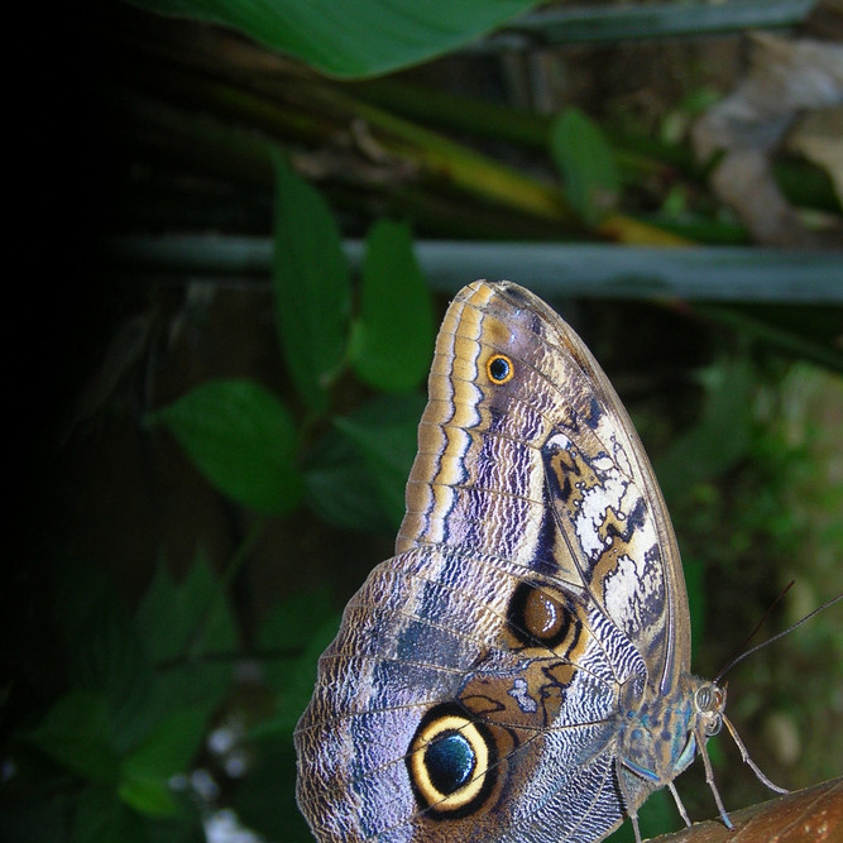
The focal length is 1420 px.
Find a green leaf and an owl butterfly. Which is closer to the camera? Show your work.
Green leaf: at (309, 285), depth ≈ 29.5 cm
Owl butterfly: at (508, 630), depth ≈ 23.8 cm
Compare the depths: 23.8 < 29.5
Closer: owl butterfly
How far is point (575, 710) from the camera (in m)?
0.243
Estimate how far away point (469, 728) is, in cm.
24.2
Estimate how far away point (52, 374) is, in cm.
31.0
